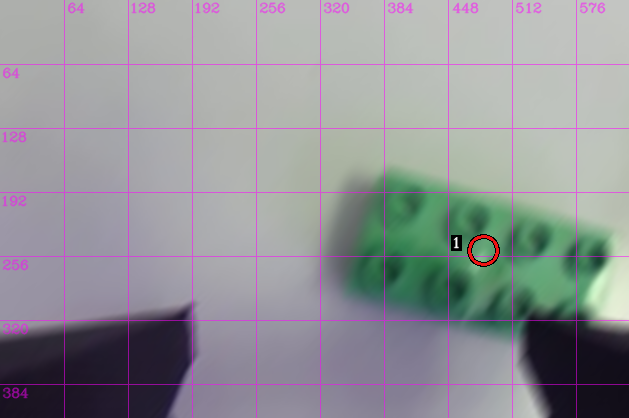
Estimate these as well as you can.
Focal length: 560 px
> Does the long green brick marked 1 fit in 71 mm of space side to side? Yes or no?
yes
